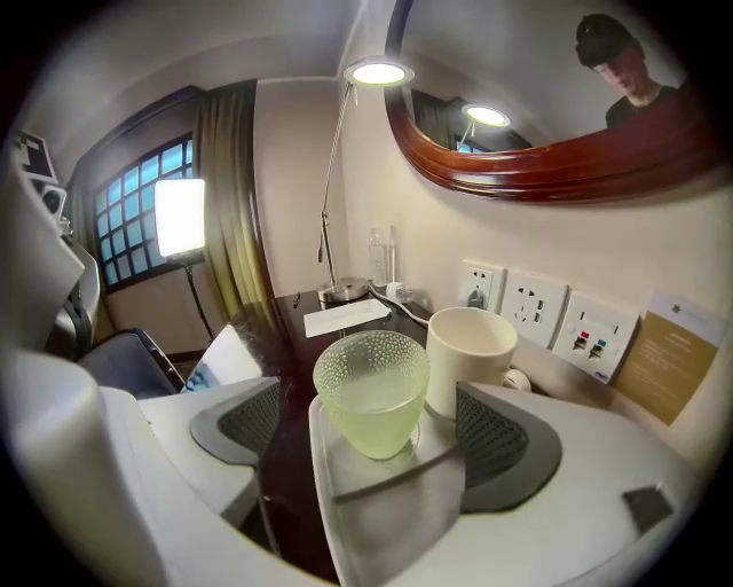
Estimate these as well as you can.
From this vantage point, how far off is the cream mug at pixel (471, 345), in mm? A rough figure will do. 165 mm.
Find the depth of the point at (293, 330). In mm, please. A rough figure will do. 383 mm.
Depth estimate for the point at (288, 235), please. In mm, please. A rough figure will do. 1049 mm.
